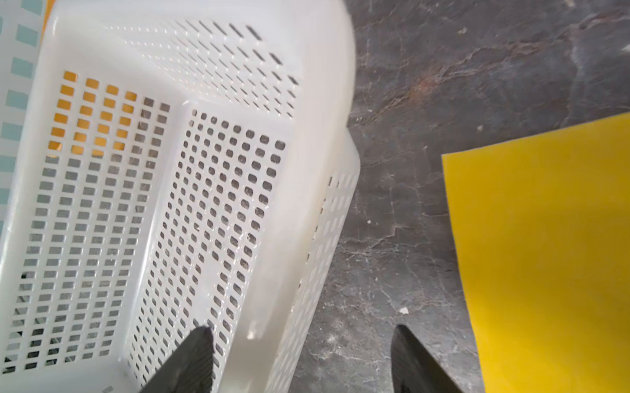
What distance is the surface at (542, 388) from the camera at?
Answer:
Approx. 130 millimetres
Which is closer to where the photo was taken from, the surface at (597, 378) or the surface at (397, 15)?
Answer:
The surface at (597, 378)
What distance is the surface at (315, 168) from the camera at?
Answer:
Approx. 73 millimetres
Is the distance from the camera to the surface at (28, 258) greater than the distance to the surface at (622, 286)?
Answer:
Yes
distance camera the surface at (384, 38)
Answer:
Approx. 172 millimetres
